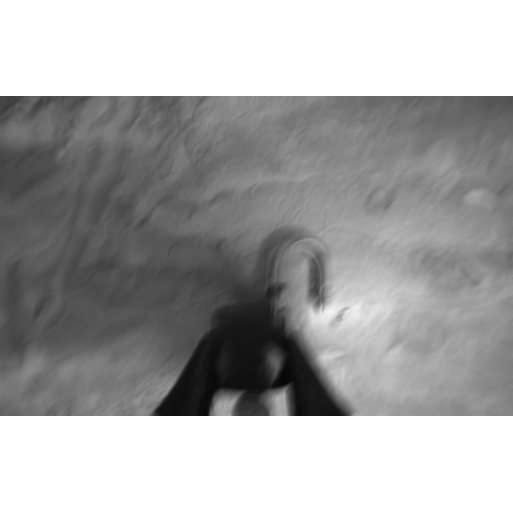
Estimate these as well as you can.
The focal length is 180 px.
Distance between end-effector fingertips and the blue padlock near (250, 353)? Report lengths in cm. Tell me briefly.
approx 1.1 centimetres
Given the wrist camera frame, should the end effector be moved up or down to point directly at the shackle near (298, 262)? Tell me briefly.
Up in the wrist-cam view.
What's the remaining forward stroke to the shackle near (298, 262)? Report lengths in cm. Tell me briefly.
Approx. 2.6 centimetres.
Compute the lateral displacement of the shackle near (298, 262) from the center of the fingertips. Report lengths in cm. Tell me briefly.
About 2.7 centimetres right, I think.
